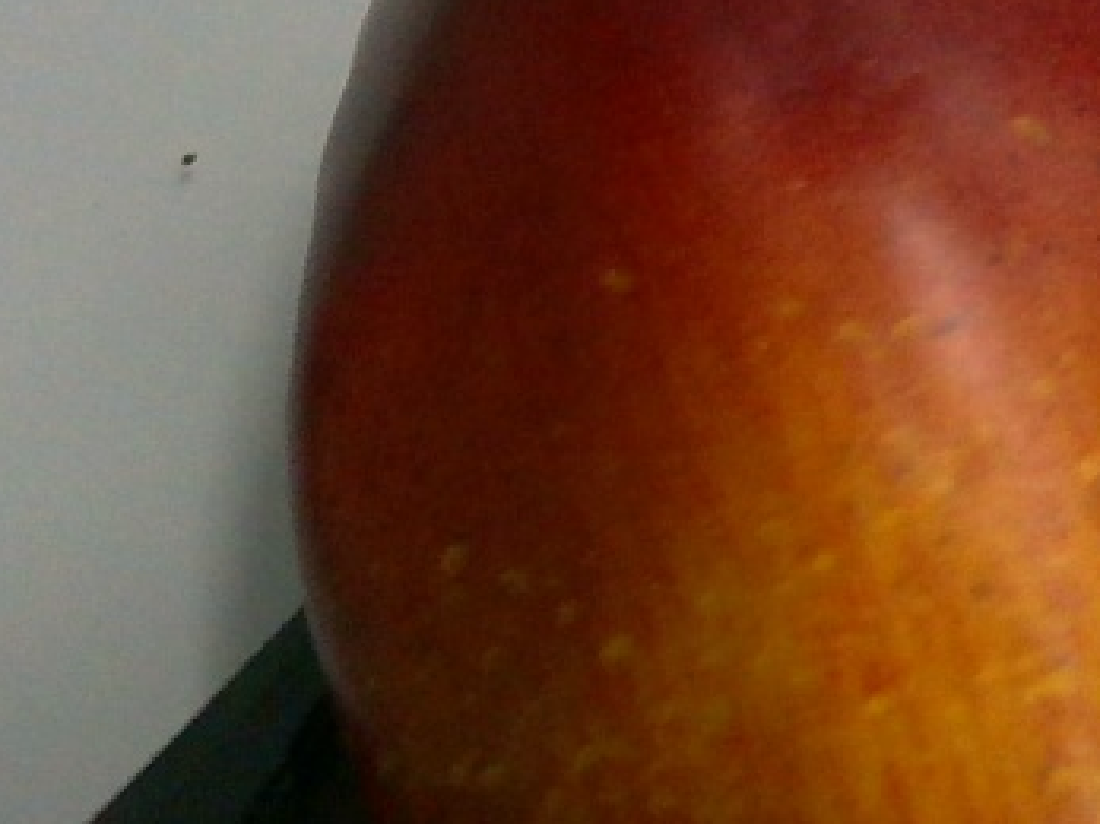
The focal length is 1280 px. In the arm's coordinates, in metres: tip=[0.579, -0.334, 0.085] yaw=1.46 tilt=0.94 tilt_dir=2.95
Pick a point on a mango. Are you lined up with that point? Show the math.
Mango: at (882, 410)
Spot straight below the gripper: (832, 531)
Error right in the picture ≈ -0.005 m, ignoring height (the point only appears right of the landing spot because of the viewpoint)
Error up in the picture ≈ -0.003 m
Picture right, in the arm's axes = (cos(yaw), sin(yaw)) = (cos(1.46), sin(1.46)) = (0.111, 0.994)
Picture up, in the arm's axes = (-sin(yaw), cos(yaw)) = (-0.994, 0.111)
Move = error right × picture right + error up × picture up = -0.005 × (0.111, 0.994) + (-0.003) × (-0.994, 0.111) = (0.002, -0.005) m
Goal = tip + move = (0.579, -0.334) + (0.002, -0.005) = (0.581, -0.339) m
Distance to move = √(0.002² + (-0.005)²) = 0.005 m
Lined up (within 0.02 m)? 0.005 < 0.02, so yes
